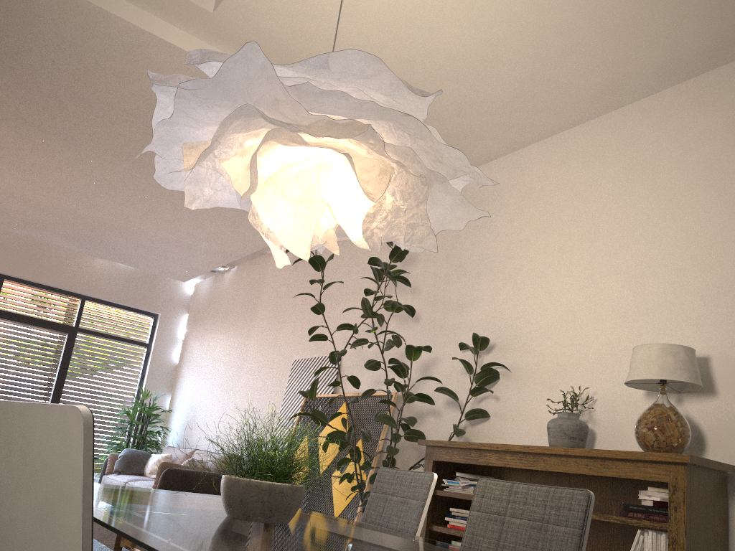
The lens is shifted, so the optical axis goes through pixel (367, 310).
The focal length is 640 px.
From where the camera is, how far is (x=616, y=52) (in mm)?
3869

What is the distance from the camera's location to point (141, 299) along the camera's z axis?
993cm

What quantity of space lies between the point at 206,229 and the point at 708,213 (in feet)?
17.9

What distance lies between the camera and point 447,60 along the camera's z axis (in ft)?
13.6

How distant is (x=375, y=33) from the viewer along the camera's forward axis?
3989 millimetres

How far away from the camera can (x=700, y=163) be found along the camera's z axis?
3806mm

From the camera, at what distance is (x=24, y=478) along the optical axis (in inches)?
40.2

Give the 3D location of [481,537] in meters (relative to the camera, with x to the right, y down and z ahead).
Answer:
(0.35, 0.70, 1.96)

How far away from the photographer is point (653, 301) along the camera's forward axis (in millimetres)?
3821

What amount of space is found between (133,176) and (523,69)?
3998 millimetres

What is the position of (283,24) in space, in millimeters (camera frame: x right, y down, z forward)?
(-535, -1812, 4028)

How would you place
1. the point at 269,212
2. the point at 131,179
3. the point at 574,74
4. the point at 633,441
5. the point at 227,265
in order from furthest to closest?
the point at 227,265 → the point at 131,179 → the point at 574,74 → the point at 633,441 → the point at 269,212

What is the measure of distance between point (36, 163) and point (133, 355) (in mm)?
4213

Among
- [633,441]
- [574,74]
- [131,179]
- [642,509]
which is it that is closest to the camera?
[642,509]

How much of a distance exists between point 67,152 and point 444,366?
4.04 metres

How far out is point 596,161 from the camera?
4.44m

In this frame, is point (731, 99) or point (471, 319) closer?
point (731, 99)

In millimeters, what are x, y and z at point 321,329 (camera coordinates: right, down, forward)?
(-499, 207, 6854)

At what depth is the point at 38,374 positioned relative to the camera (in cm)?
909

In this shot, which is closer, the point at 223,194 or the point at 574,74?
the point at 223,194

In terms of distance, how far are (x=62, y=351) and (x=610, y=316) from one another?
803 cm

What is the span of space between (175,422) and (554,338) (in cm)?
686

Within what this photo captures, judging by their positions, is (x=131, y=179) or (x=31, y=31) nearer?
(x=31, y=31)
